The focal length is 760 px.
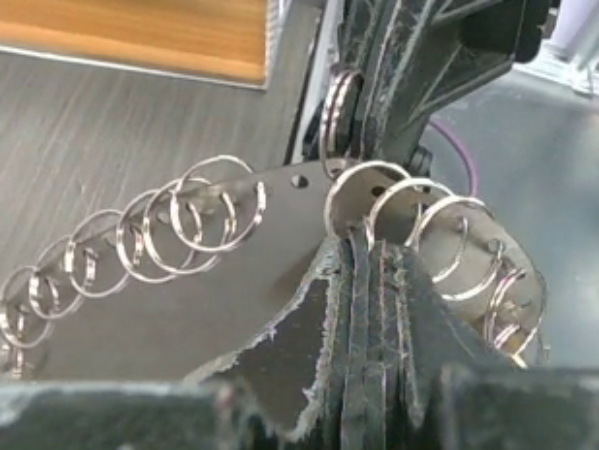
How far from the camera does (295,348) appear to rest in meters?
0.093

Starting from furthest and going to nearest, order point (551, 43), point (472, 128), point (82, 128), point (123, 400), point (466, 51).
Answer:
1. point (551, 43)
2. point (472, 128)
3. point (82, 128)
4. point (466, 51)
5. point (123, 400)

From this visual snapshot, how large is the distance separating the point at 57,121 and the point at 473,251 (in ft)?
1.736

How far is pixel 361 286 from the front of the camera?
0.391 feet

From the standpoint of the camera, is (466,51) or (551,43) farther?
(551,43)

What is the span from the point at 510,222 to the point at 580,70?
10.26 inches

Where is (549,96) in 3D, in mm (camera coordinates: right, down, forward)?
(270, -139, 792)

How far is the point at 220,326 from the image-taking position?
0.179 metres

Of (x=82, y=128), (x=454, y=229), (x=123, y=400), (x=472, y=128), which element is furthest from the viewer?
(x=472, y=128)

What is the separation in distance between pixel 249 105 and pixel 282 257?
1.741 feet

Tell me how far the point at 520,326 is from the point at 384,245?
0.161 feet

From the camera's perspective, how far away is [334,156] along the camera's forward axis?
166 millimetres

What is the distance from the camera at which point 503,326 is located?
0.549 ft

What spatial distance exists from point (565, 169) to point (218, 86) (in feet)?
1.135

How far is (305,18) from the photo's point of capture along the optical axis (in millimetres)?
775

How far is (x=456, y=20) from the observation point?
0.183 metres

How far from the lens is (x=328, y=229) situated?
160 mm

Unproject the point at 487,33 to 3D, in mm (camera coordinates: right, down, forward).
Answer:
(53, -54, 209)

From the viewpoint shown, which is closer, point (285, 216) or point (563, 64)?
point (285, 216)

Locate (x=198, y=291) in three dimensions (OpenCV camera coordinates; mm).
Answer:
(-23, 15, 179)

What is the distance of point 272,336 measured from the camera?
0.097 metres

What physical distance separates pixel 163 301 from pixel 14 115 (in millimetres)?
495
